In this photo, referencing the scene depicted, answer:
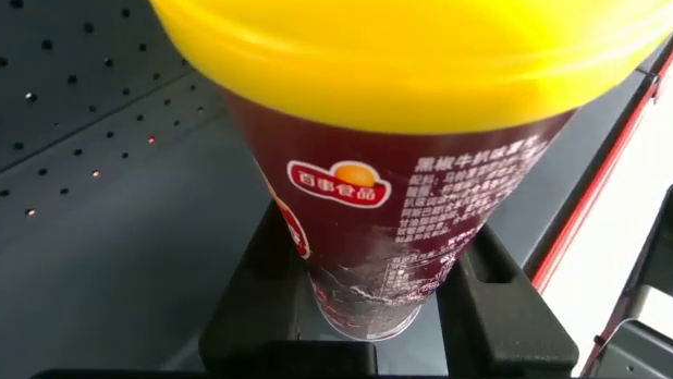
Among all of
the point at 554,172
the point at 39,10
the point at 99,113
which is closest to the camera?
the point at 39,10

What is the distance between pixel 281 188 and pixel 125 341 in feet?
0.74

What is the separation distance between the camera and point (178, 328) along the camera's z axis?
0.23 metres

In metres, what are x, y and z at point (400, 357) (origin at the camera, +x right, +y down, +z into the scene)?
(0.040, 0.106, 0.222)

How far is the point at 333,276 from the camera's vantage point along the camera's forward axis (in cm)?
8.3

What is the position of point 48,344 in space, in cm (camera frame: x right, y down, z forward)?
(-17.8, 9.6, 21.8)

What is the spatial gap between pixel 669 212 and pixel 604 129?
0.19 meters

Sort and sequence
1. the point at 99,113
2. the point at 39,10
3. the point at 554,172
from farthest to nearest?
the point at 554,172 → the point at 99,113 → the point at 39,10

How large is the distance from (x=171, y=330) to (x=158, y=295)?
2.7 centimetres

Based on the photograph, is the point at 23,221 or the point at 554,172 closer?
the point at 23,221

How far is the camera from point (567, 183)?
32.8cm

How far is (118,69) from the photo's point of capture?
23.9 centimetres

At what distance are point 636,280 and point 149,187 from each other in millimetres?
536

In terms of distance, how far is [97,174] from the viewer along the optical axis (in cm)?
27.0

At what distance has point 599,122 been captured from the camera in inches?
15.15

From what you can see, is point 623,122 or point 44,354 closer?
point 44,354

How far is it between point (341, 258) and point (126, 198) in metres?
0.26

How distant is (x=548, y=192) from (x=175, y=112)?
0.33 metres

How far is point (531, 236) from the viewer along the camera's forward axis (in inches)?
11.27

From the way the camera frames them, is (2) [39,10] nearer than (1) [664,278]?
Yes

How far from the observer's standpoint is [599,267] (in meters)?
0.42

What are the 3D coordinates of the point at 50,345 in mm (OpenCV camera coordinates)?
(-177, 97, 218)

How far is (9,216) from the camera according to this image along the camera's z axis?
0.24 m
